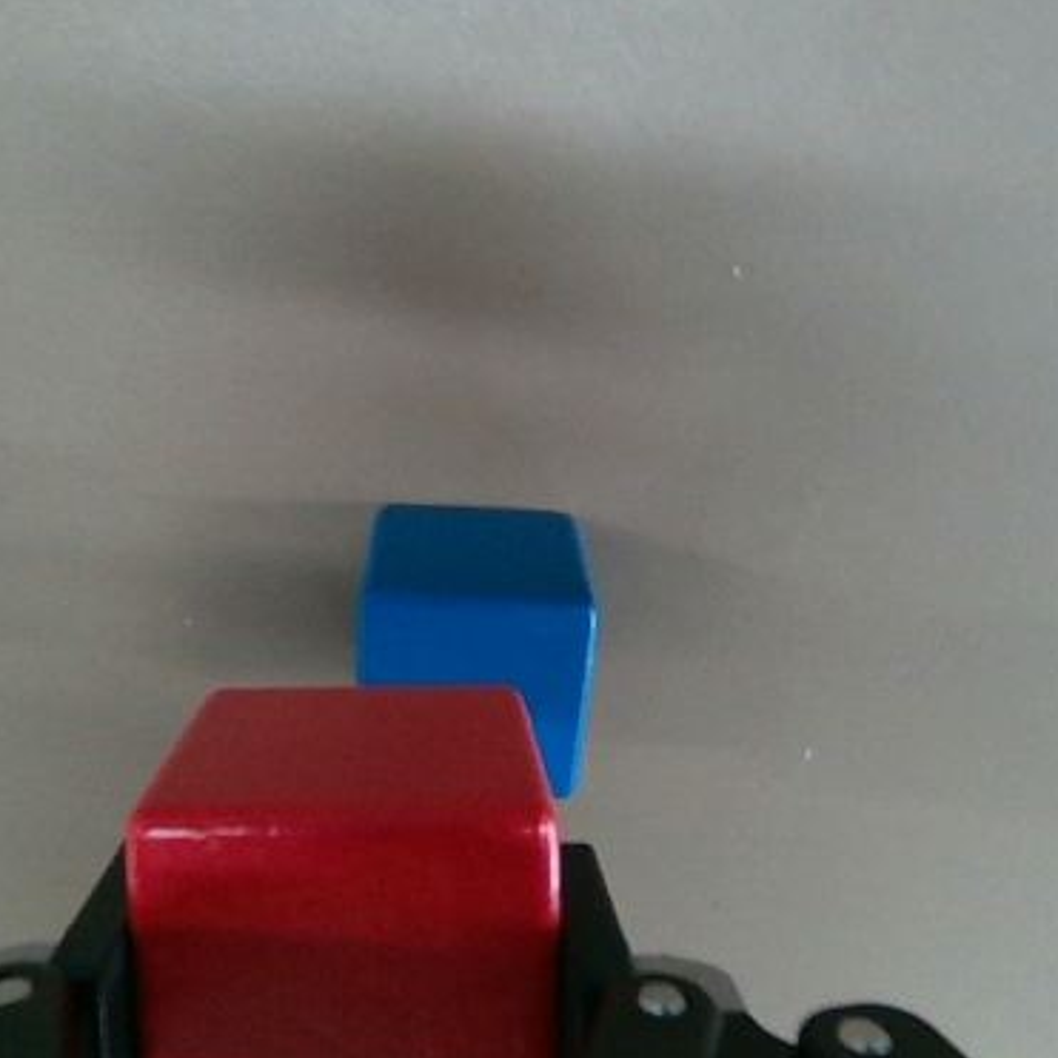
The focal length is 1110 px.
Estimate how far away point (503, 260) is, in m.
0.247
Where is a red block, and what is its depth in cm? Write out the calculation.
Pixel: (340, 848)
Endpoints: (135, 931), (557, 931)
Span in pixels = 557 - 135 = 422 px
Actual span ≈ 4.9 cm
Depth = focal length · actual span / span in pixels = 1110 · 4.9 / 422 = 12.9 cm
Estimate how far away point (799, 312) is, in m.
0.251
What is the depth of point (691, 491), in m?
0.268
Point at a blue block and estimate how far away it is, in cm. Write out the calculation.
Pixel: (474, 591)
Endpoints: (360, 633), (592, 658)
Span in pixels = √((592 - 360)² + (658 - 633)²) = 233 px
Actual span ≈ 4.8 cm
Depth = focal length · actual span / span in pixels = 1110 · 4.8 / 233 = 22.9 cm
